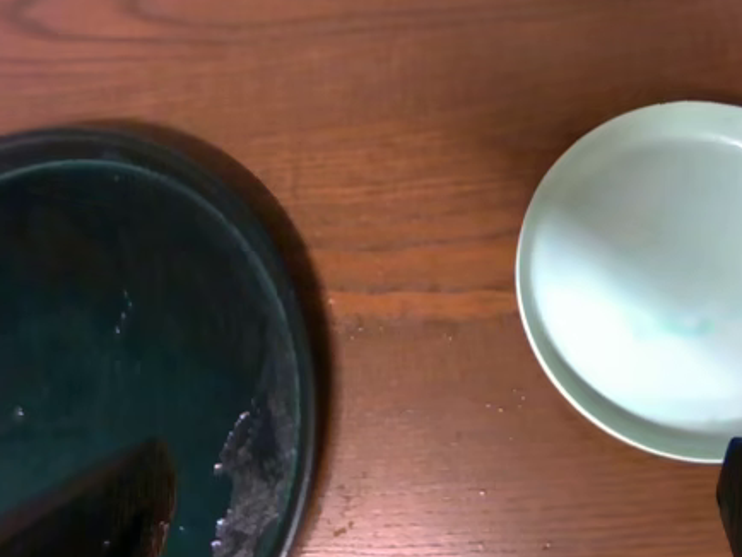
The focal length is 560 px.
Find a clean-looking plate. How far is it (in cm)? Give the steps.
Location: (708, 274)
Opposite edges: (706, 103), (706, 462)
Apparent size = 462 - 103 = 359 px
Physical size: about 19.3 cm
Distance from the camera = focal length * physical size / apparent size = 560 * 19.3 / 359 = 30.1 cm
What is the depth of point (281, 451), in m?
0.31
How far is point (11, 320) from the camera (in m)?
0.34
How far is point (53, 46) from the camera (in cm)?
38.3
